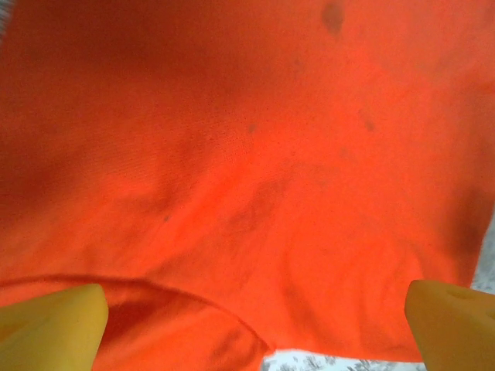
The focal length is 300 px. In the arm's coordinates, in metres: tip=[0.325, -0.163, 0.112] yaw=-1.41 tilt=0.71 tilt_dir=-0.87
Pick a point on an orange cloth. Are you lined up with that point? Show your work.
Orange cloth: at (253, 166)
Going straight down, the gripper lands at: (162, 237)
Gap right in the picture ≈ 0.058 m
Gap up in the picture ≈ 0.035 m
Picture right, in the arm's axes = (cos(yaw), sin(yaw)) = (cos(-1.41), sin(-1.41)) = (0.160, -0.987)
Picture up, in the arm's axes = (-sin(yaw), cos(yaw)) = (0.987, 0.160)
Move = gap right × picture right + gap up × picture up = 0.058 × (0.160, -0.987) + 0.035 × (0.987, 0.160) = (0.044, -0.052) m
Target = tip + move = (0.325, -0.163) + (0.044, -0.052) = (0.369, -0.215) m
Length of the move = √(0.044² + (-0.052)²) = 0.068 m
Lined up (within 0.02 m)? 0.068 ≥ 0.02, so no
